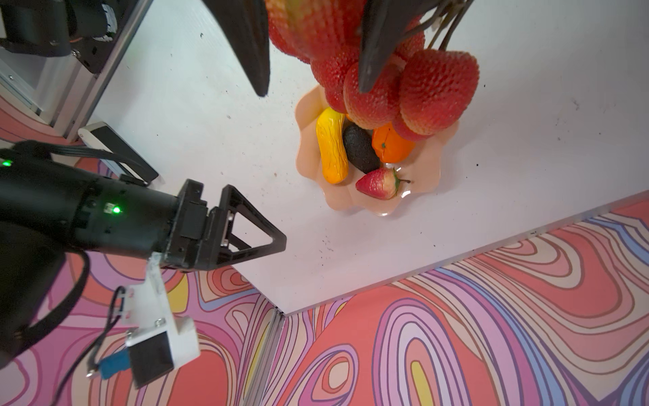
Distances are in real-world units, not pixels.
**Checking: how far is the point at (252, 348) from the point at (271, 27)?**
The real-world distance between the point at (252, 348) and the point at (271, 27) is approximately 0.815 m.

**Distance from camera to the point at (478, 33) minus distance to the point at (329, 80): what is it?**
Relative to the camera, the point at (478, 33) is deeper than the point at (329, 80) by 0.229 m.

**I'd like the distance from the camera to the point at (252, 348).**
From the lens, the point at (252, 348) is about 0.709 m away.

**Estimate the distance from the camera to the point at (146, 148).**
Seen from the camera, the point at (146, 148) lies at a depth of 0.513 m.

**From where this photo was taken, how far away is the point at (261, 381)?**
The estimated depth of the point at (261, 381) from the camera is 0.674 m.

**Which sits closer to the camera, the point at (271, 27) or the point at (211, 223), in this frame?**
Of the point at (271, 27) and the point at (211, 223), nearest the camera position is the point at (271, 27).

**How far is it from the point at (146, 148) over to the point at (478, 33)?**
The segment joining the point at (146, 148) and the point at (478, 33) has a length of 0.656 m.

